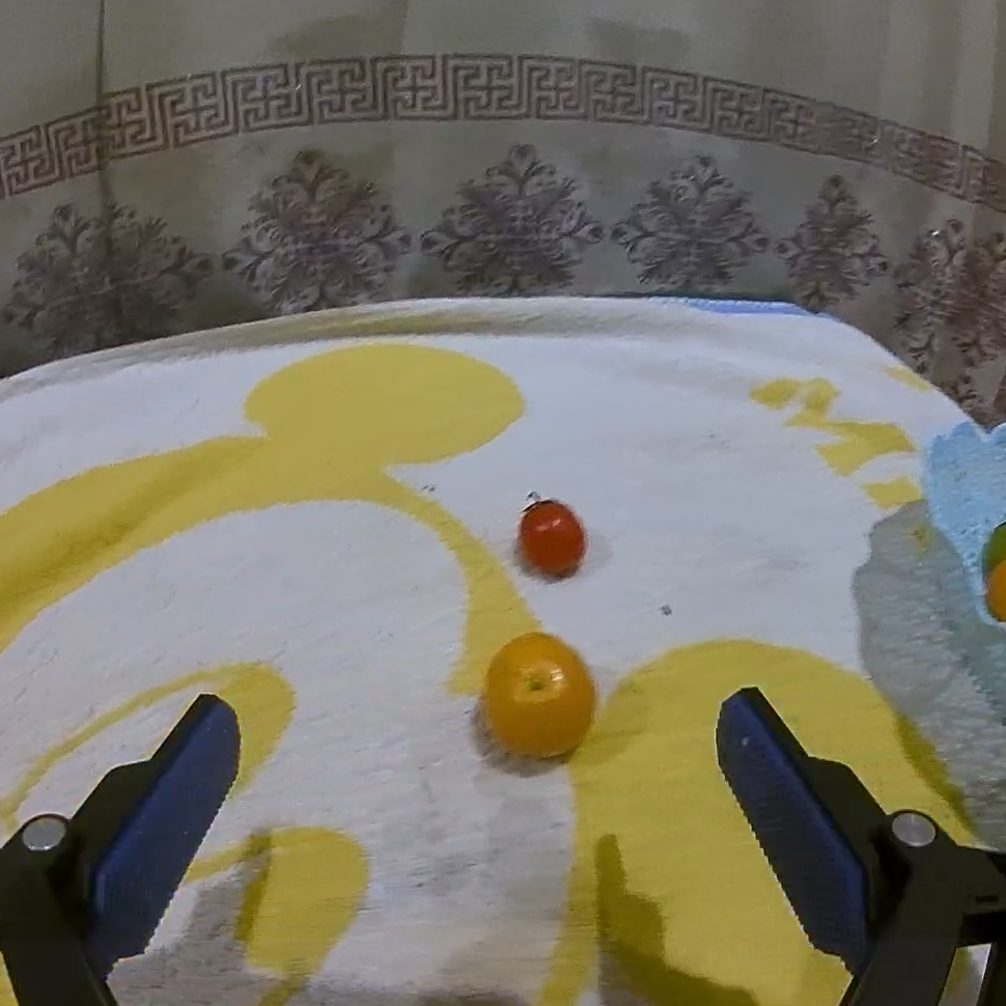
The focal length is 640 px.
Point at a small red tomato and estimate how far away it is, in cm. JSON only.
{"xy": [550, 531], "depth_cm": 23.7}
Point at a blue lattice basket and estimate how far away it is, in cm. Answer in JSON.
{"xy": [982, 479], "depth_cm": 23.7}
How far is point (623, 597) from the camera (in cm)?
23.7
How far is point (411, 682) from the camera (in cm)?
20.9
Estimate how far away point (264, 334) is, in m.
0.392
